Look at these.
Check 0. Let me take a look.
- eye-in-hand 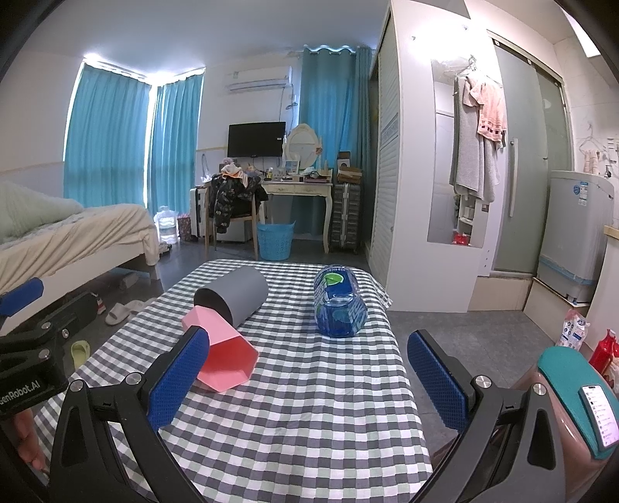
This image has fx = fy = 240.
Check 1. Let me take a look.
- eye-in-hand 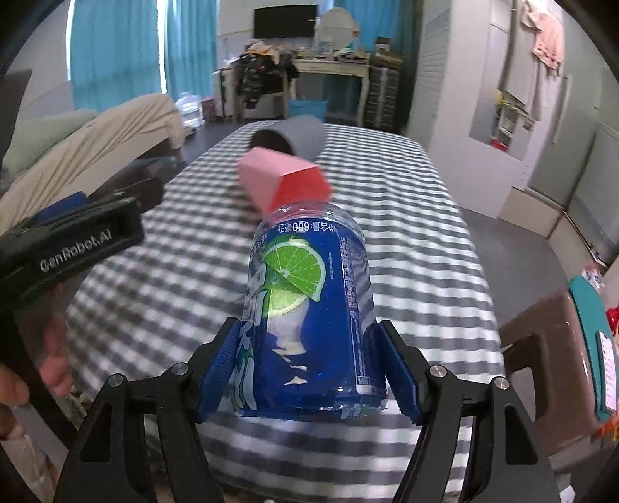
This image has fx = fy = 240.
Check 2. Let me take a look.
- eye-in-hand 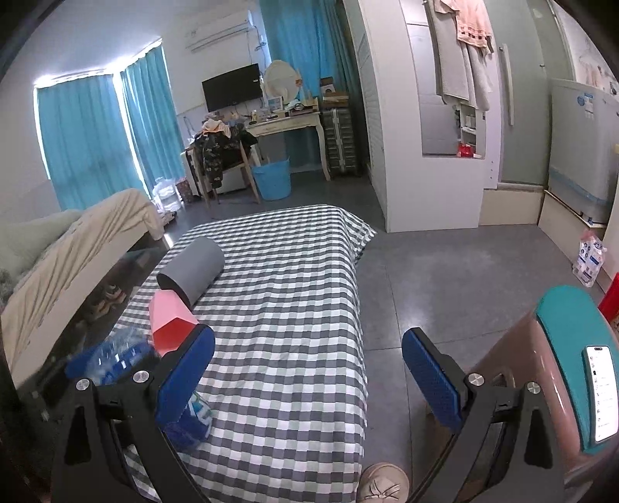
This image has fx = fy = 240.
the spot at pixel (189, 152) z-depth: 230cm
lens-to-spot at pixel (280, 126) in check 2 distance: 205cm
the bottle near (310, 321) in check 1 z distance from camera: 9cm
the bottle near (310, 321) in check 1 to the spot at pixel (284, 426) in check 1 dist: 7cm
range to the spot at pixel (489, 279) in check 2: 89cm
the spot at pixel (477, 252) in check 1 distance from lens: 97cm
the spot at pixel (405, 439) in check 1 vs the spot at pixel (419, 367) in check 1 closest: The spot at pixel (419, 367) in check 1
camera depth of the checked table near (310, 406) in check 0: 20cm
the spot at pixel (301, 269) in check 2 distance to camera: 35cm
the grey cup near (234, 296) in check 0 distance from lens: 29cm
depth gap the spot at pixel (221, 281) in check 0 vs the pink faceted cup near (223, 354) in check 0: 10cm
